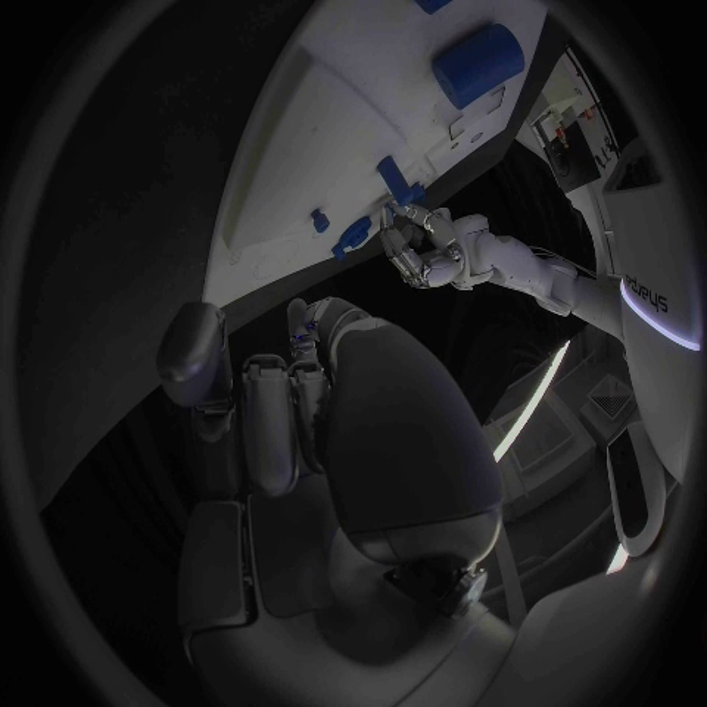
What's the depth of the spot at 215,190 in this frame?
7.9 cm.

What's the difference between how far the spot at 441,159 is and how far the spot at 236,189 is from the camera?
13.6 cm.

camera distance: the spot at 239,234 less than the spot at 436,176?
Yes.

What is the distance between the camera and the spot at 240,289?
19.3 cm.

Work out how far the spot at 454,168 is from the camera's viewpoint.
30.1 cm.

